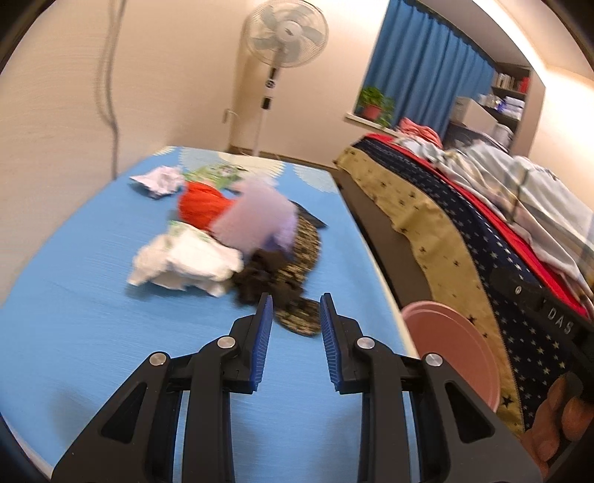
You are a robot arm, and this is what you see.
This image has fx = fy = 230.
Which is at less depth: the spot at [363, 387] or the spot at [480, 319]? spot at [363, 387]
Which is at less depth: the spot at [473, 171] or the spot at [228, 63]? spot at [473, 171]
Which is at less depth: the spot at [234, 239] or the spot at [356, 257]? spot at [234, 239]
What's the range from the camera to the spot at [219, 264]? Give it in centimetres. 21.3
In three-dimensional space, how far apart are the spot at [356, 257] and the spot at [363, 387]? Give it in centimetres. 27.0
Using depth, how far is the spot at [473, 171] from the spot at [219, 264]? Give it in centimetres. 70.8
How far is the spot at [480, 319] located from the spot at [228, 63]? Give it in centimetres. 129.8
